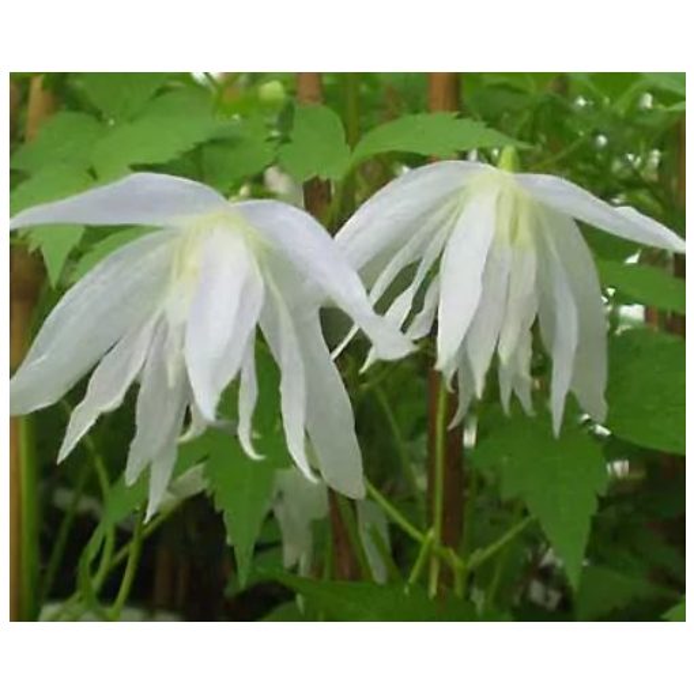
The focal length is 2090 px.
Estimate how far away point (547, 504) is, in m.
0.475
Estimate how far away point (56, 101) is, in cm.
56.6
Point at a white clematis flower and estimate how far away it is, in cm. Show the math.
Pixel: (200, 323)
Opposite edges: (10, 225), (402, 355)
Span in the image = sqrt((402 - 10)^2 + (355 - 225)^2) = 413 px
True span ≈ 8.5 cm
Distance = focal length * true span / span in the image = 2090 * 8.5 / 413 = 43.0 cm
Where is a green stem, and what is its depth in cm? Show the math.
Pixel: (437, 485)
Opposite edges: (432, 596), (442, 378)
Span in the image = sqrt((442 - 432)^2 + (596 - 378)^2) = 218 px
True span ≈ 5.4 cm
Distance = focal length * true span / span in the image = 2090 * 5.4 / 218 = 51.8 cm
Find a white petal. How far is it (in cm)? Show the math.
Pixel: (127, 203)
Opposite edges: (10, 222), (219, 195)
Span in the image = sqrt((219 - 10)^2 + (222 - 195)^2) = 211 px
True span ≈ 4.2 cm
Distance = focal length * true span / span in the image = 2090 * 4.2 / 211 = 41.6 cm
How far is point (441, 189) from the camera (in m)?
0.438
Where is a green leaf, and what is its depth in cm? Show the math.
Pixel: (245, 474)
Opposite edges: (240, 583), (264, 351)
Span in the image = sqrt((264 - 240)^2 + (583 - 351)^2) = 233 px
True span ≈ 5.4 cm
Distance = focal length * true span / span in the image = 2090 * 5.4 / 233 = 48.4 cm
